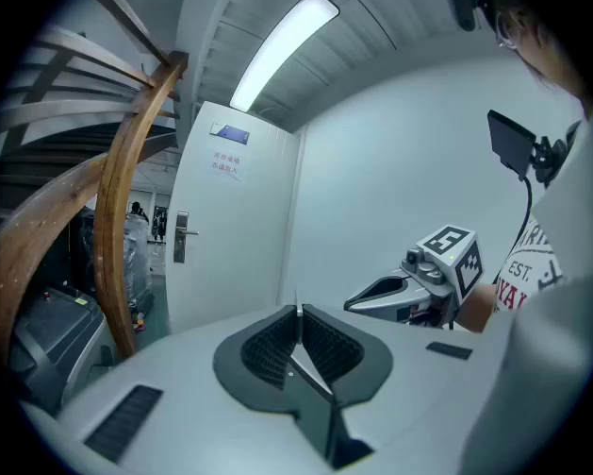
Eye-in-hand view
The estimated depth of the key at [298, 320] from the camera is 4 in.
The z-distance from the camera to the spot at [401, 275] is 7 in.
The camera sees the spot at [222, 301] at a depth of 39 in.
